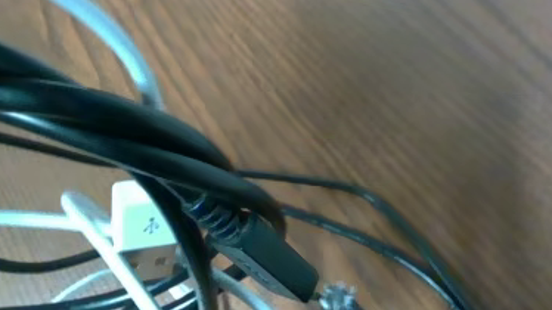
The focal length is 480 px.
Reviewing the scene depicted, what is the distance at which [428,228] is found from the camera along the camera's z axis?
0.24m

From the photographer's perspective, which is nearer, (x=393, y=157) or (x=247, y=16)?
(x=393, y=157)

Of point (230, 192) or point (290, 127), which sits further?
point (290, 127)

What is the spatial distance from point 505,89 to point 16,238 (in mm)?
283

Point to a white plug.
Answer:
[143,222]

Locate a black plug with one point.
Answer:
(264,257)

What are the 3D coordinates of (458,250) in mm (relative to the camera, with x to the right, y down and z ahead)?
(86, 46, 237)

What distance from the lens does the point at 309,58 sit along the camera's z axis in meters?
0.29

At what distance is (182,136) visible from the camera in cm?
7.4

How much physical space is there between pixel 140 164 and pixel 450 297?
0.20 metres

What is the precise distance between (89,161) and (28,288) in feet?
0.26

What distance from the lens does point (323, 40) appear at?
29.6 cm

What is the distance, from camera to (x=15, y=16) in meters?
0.33

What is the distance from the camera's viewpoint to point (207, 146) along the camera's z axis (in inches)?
3.05

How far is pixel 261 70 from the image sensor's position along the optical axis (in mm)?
291

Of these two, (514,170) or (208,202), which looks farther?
(514,170)

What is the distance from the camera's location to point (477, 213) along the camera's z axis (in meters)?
0.24

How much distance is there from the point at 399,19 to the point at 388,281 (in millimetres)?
156

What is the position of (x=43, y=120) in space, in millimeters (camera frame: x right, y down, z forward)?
(-32, -5, 63)
